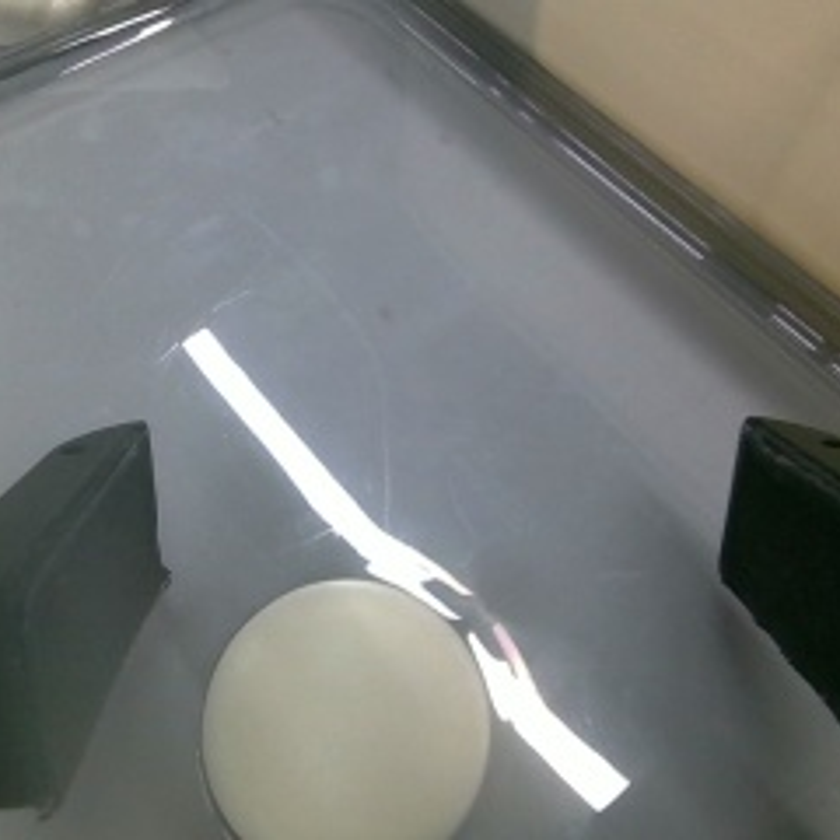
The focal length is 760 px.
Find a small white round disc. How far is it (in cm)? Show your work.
Position in the image: (344, 708)
Edge pixels: (208, 710), (484, 710)
Apparent size = 484 - 208 = 276 px
True size ≈ 3.4 cm
Depth = focal length × true size / apparent size = 760 × 3.4 / 276 = 9.4 cm
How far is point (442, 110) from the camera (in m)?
0.154
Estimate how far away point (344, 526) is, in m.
0.111
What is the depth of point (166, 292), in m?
0.133
